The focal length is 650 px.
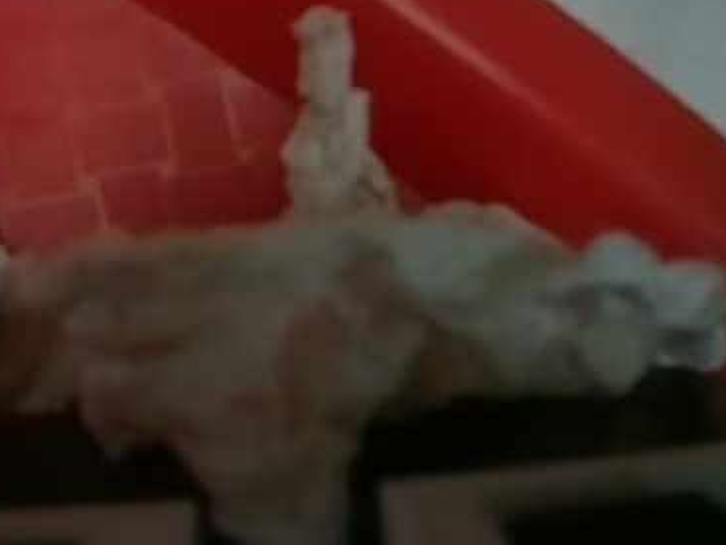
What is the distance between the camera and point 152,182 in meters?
0.063

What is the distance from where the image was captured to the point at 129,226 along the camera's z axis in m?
0.063

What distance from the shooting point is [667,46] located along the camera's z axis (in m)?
0.081

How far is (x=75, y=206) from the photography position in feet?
0.202

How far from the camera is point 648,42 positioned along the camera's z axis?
81 mm

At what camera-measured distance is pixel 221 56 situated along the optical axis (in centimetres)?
6.5

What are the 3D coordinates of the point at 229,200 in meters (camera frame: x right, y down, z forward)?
(-0.013, -0.007, 0.065)

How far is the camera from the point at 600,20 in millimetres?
79

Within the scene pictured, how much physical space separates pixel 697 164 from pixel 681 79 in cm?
2.9

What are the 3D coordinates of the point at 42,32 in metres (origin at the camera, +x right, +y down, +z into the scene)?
(-0.032, -0.024, 0.061)

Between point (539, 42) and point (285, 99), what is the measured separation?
0.083 feet

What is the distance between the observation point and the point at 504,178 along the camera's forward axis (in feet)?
0.205

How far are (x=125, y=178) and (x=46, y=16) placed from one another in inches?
0.72
